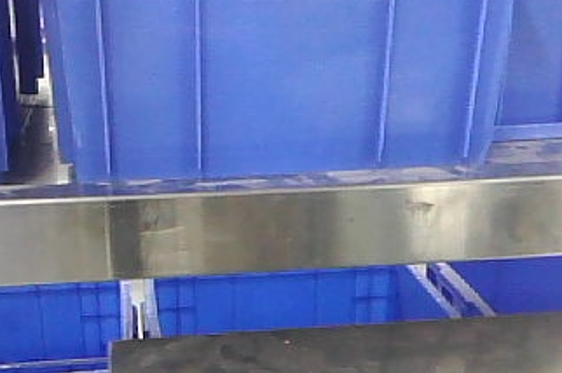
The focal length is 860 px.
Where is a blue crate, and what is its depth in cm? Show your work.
Position in the image: (217, 51)
Opposite edges: (49, 54), (503, 54)
Span in pixels = 503 - 49 = 454 px
Real span ~ 32.7 cm
Distance = focal length * real span / span in pixels = 860 * 32.7 / 454 = 61.9 cm
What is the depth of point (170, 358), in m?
0.573
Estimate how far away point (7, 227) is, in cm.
55.5
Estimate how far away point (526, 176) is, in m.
0.585
